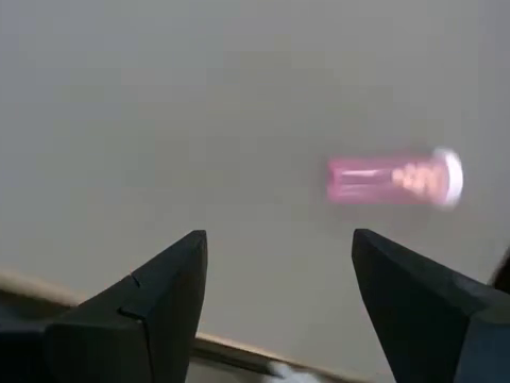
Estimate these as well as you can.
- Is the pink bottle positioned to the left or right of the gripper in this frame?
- Right
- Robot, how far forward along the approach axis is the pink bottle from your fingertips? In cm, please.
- 7cm
